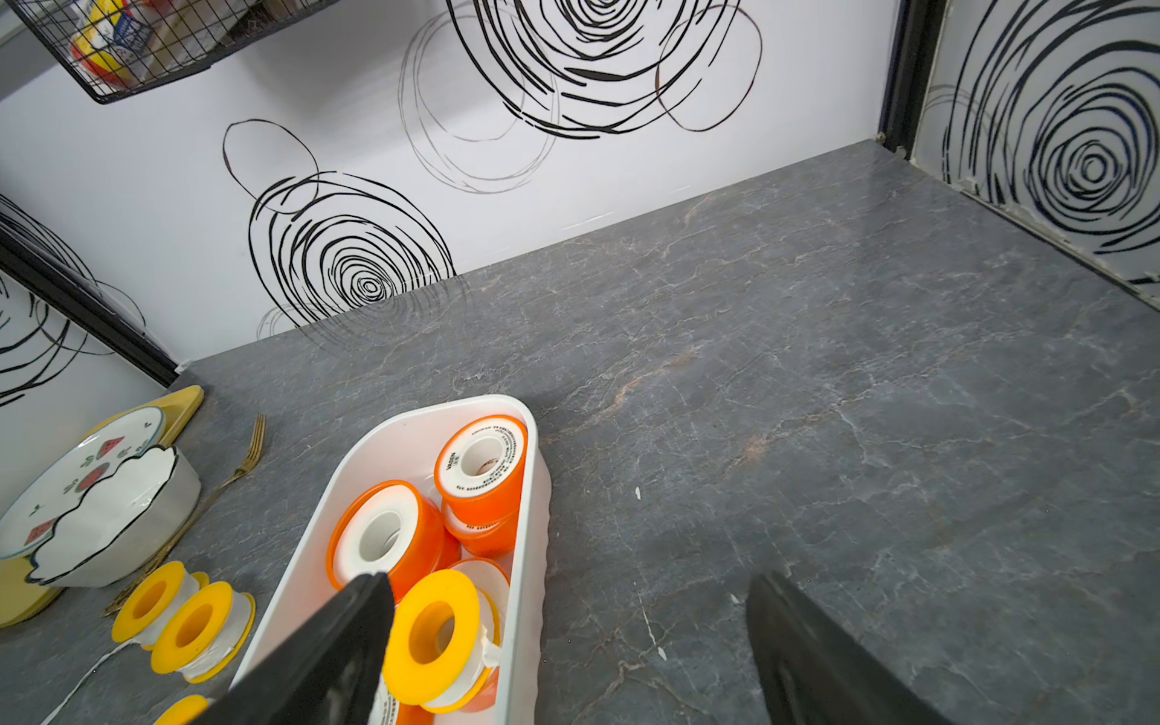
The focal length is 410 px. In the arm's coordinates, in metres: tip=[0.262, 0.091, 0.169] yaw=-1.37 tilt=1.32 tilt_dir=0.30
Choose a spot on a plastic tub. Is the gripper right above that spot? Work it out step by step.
Plastic tub: pixel (396, 451)
Going straight down, the gripper lands at: (687, 724)
Offset right in the picture ~ -0.193 m
Offset up in the picture ~ 0.161 m
Picture right, in the arm's axes = (cos(yaw), sin(yaw)) = (cos(-1.37), sin(-1.37)) = (0.199, -0.980)
Picture up, in the arm's axes = (-sin(yaw), cos(yaw)) = (0.980, 0.199)
Move = offset right * picture right + offset up * picture up = -0.193 * (0.199, -0.980) + 0.161 * (0.980, 0.199) = (0.119, 0.221) m
Goal = tip + move = (0.262, 0.091) + (0.119, 0.221) = (0.381, 0.312) m
Length of the move = sqrt(0.119**2 + 0.221**2) = 0.251 m
Lined up (within 0.02 m)? 0.251 >= 0.02, so no
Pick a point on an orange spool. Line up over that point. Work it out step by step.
Orange spool: pixel (481, 459)
Going straight down, the gripper lands at: (687, 724)
Offset right in the picture ~ -0.110 m
Offset up in the picture ~ 0.135 m
Picture right, in the arm's axes = (cos(yaw), sin(yaw)) = (cos(-1.37), sin(-1.37)) = (0.199, -0.980)
Picture up, in the arm's axes = (-sin(yaw), cos(yaw)) = (0.980, 0.199)
Move = offset right * picture right + offset up * picture up = -0.110 * (0.199, -0.980) + 0.135 * (0.980, 0.199) = (0.110, 0.135) m
Goal = tip + move = (0.262, 0.091) + (0.110, 0.135) = (0.372, 0.226) m
Length of the move = sqrt(0.110**2 + 0.135**2) = 0.174 m
Lined up before the move (within 0.02 m)? 0.174 >= 0.02, so no
